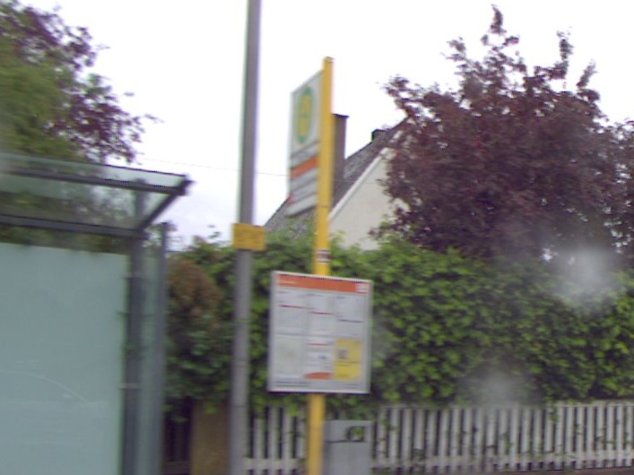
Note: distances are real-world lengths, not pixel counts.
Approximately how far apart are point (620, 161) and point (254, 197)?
4.80m

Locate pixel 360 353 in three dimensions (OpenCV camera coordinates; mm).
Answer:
(333, 841, 6751)

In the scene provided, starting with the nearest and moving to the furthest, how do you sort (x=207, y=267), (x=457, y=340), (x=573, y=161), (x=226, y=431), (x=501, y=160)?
1. (x=226, y=431)
2. (x=207, y=267)
3. (x=457, y=340)
4. (x=501, y=160)
5. (x=573, y=161)

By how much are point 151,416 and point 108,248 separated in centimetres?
139

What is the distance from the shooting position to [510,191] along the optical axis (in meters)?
9.43

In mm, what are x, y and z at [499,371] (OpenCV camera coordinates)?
(1849, 1298, 8839)

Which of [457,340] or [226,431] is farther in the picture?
[457,340]

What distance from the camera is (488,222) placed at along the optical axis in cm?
945

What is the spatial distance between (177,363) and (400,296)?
2.21 meters

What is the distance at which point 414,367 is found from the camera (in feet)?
27.2

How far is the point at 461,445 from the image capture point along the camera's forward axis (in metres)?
8.74

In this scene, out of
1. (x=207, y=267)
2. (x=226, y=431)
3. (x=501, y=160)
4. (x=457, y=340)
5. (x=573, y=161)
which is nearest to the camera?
(x=226, y=431)

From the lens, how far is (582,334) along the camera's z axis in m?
9.18

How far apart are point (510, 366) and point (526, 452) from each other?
3.04 ft

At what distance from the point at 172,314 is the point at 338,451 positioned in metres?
2.11

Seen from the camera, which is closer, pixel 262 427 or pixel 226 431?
pixel 226 431

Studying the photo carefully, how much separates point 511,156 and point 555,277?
4.35ft

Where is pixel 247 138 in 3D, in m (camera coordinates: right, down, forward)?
(-0.56, -0.80, 7.99)

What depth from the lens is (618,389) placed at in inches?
362

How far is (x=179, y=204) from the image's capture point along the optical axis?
25.1 feet

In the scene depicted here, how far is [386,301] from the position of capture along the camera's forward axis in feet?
28.2

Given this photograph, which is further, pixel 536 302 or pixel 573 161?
pixel 573 161

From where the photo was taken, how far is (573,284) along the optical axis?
9292mm
